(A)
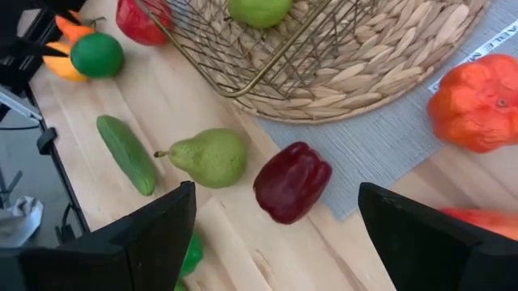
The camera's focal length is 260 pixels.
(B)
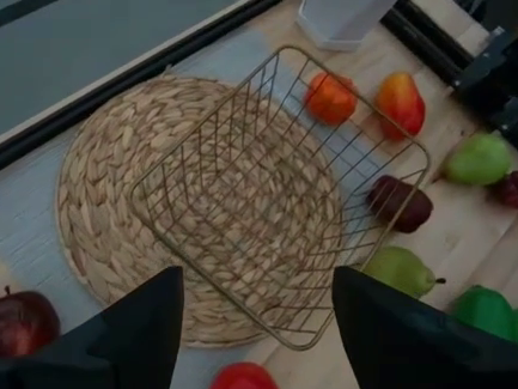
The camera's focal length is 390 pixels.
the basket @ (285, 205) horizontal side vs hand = Right.
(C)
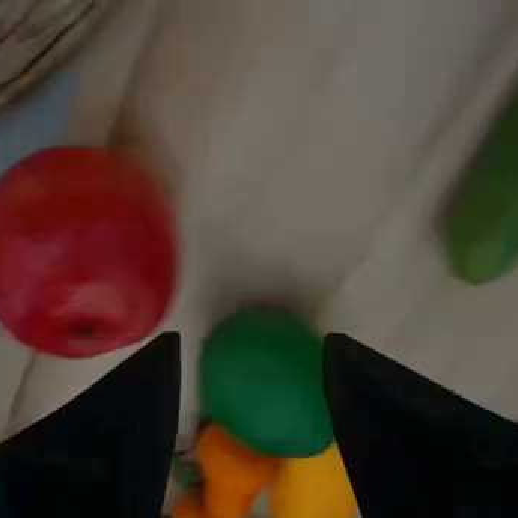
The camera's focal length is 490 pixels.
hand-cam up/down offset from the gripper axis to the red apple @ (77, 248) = Up: 0.8 cm.
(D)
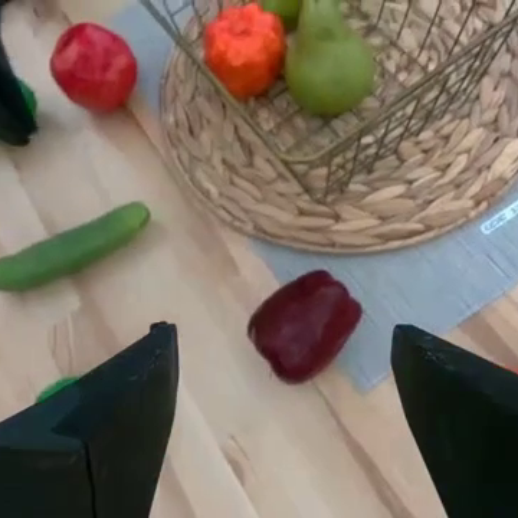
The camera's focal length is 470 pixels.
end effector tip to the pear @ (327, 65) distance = 32.6 cm.
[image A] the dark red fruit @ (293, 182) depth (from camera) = 25.8 cm.
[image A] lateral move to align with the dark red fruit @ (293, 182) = Right: 2.5 cm.
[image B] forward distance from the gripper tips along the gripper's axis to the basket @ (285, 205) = 40.4 cm.
